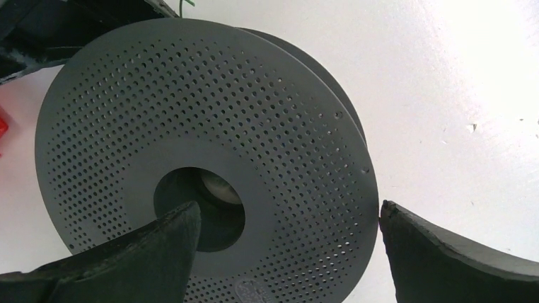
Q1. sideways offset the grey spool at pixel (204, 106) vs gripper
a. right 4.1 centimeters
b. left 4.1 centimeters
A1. b

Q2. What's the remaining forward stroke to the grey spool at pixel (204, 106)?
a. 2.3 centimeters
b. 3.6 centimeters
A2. b

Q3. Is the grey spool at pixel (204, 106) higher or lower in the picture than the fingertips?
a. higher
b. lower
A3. a

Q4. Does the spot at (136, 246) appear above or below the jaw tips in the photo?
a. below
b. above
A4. a

